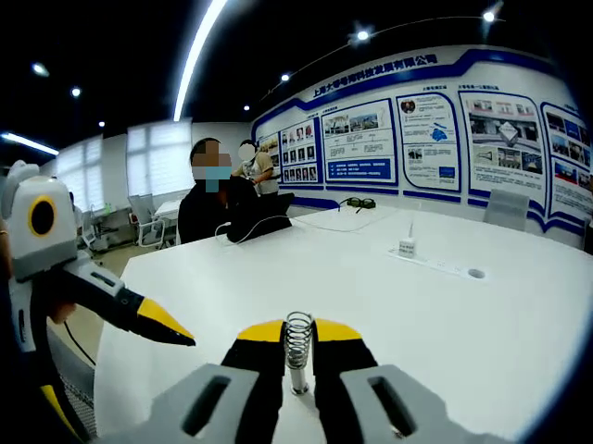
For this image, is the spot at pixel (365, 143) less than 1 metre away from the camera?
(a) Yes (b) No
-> (b) No
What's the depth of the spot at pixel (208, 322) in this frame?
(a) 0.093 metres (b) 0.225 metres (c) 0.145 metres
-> (b) 0.225 metres
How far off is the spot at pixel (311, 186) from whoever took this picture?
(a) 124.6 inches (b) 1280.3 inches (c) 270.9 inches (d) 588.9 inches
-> (a) 124.6 inches
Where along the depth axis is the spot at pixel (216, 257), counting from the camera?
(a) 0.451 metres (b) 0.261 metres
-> (a) 0.451 metres
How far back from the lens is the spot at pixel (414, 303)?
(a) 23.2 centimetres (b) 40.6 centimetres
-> (a) 23.2 centimetres
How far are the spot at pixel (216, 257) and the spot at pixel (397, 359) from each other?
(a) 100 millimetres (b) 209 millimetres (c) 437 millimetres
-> (c) 437 millimetres
